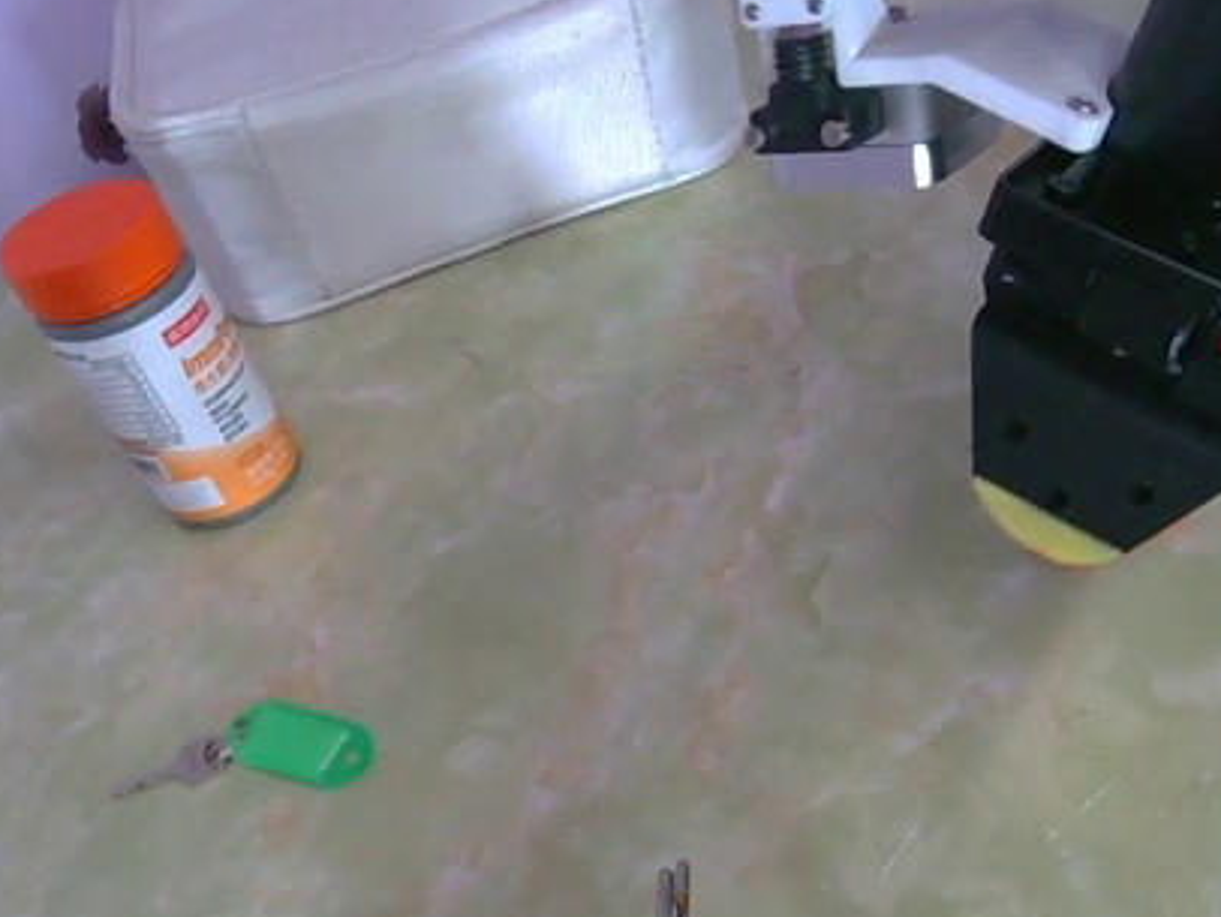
Suppose you stand behind the camera facing the same way. Which shoulder, right or left, is the green-tagged key at (299,747) closer to?

Left

Which half of the photo would a careless crop have to discard to lose the orange-capped bottle at (151,350), right or left?

Left

